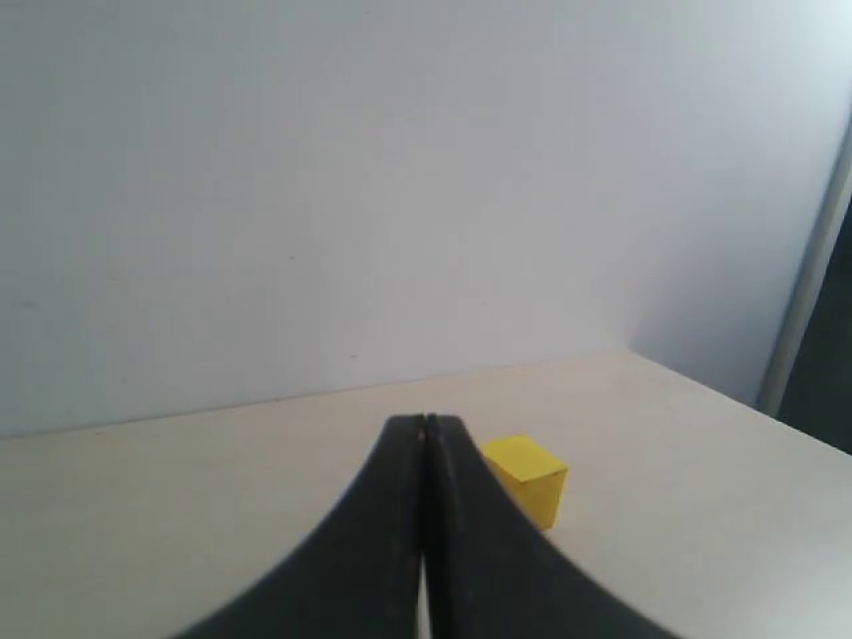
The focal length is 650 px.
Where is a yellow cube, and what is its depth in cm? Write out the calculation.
Location: (529, 477)
Edge pixels: (502, 438), (560, 506)
Size in the image = sqrt((560 - 502)^2 + (506 - 438)^2) = 89 px
True size ≈ 7.2 cm
Depth = focal length * true size / size in the image = 650 * 7.2 / 89 = 52.6 cm
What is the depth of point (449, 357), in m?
0.824
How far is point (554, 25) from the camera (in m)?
0.732
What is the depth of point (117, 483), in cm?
54.7
